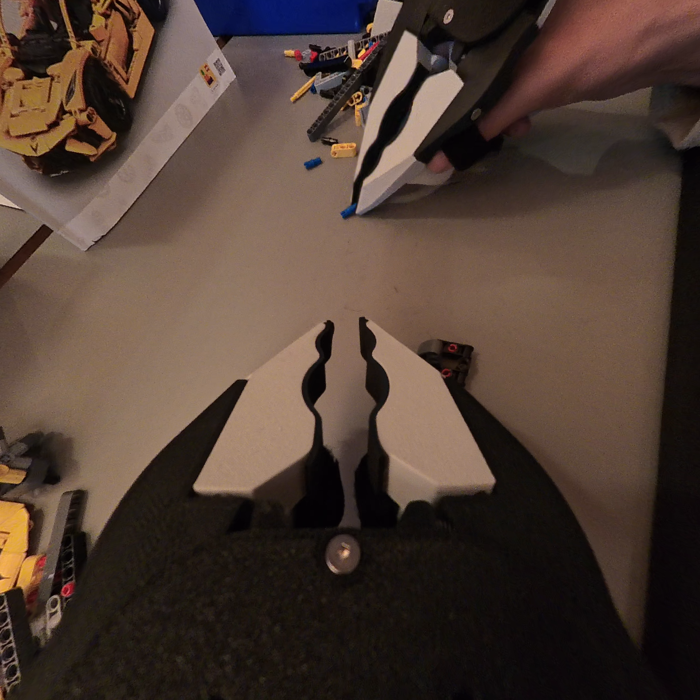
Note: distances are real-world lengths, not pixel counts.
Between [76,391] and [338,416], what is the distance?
0.644 feet

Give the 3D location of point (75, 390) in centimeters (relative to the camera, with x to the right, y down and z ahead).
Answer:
(-20.1, 3.0, 21.5)

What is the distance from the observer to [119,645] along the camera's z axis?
0.132 feet

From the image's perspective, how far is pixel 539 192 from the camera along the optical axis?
8.69 inches

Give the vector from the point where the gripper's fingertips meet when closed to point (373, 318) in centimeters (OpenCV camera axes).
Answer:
(1.6, -0.7, 4.9)

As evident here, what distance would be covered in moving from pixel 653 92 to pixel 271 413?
35.3cm

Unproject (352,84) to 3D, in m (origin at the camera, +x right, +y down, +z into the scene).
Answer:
(0.002, -0.248, 0.274)

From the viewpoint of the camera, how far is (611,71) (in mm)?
155

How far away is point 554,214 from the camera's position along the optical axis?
211mm

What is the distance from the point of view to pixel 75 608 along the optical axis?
4.7 centimetres

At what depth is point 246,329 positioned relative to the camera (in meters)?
0.214

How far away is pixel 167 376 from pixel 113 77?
26.6 centimetres

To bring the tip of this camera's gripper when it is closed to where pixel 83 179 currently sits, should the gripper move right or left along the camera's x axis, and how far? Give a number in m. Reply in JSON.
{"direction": "left", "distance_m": 0.226}

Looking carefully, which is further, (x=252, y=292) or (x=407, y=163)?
(x=252, y=292)

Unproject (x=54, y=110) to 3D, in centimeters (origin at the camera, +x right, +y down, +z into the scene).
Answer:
(-22.5, -18.2, 22.3)

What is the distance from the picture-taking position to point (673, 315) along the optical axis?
0.169 m

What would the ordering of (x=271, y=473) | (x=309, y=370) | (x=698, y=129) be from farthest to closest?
(x=698, y=129) > (x=309, y=370) > (x=271, y=473)

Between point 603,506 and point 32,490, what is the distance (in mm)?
331

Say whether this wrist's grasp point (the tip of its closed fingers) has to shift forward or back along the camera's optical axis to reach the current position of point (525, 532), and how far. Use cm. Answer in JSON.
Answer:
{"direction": "back", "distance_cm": 9.6}

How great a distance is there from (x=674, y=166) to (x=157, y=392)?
0.401 m

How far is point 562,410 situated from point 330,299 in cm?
15.7

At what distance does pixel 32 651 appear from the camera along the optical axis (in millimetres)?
147

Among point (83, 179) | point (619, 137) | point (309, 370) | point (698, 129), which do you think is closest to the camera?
point (309, 370)

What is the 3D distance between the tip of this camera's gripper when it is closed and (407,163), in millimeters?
116

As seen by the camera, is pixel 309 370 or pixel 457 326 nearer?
pixel 309 370

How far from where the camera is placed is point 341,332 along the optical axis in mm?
201

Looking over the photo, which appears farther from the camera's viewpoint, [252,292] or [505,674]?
[252,292]
